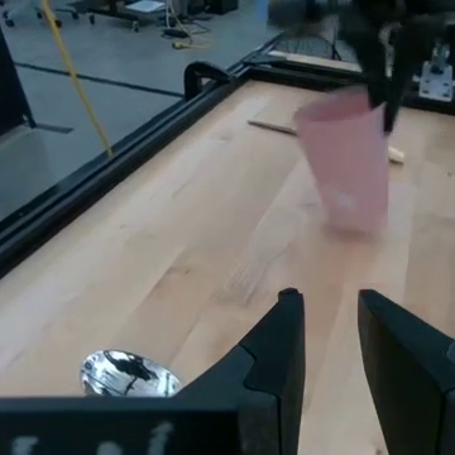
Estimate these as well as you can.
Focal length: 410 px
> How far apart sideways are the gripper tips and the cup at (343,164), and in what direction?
right: 1.2 in
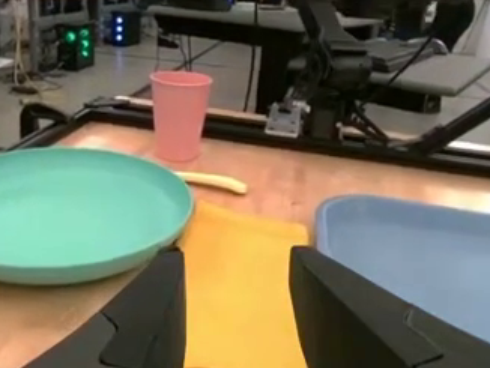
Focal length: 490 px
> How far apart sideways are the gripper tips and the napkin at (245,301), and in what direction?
right: 1.2 in
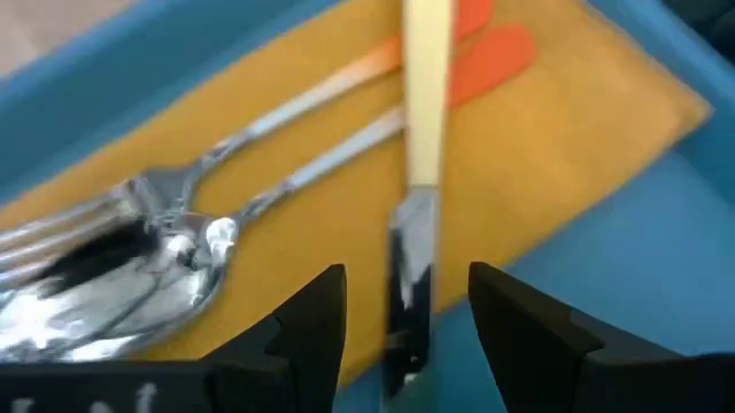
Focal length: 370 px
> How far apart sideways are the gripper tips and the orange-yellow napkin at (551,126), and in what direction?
right: 2.2 in
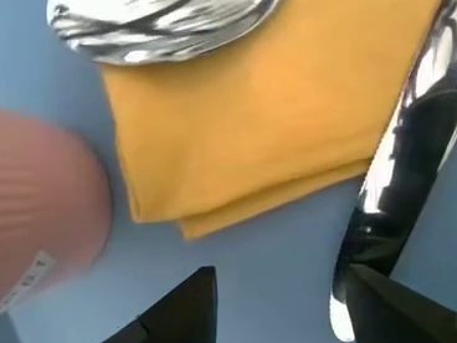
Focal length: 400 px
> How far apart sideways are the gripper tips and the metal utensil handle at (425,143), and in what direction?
right: 1.3 in
